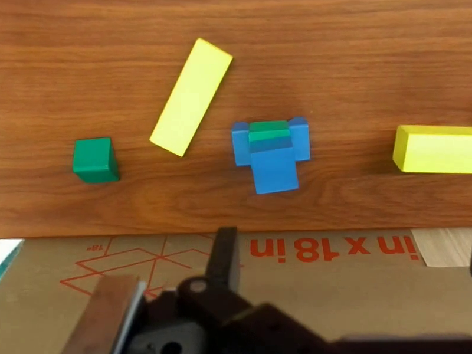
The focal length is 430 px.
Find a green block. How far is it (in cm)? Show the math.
Location: (94, 161)
Endpoints: (93, 138), (97, 183)
Size in the image = √((97 − 93)² + (183 − 138)²) = 45 px
Physical size ≈ 3.7 cm
Distance = focal length × physical size ÷ size in the image = 430 × 3.7 ÷ 45 = 35.4 cm
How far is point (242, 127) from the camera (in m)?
0.344
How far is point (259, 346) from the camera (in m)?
0.086
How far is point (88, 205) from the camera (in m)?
0.384
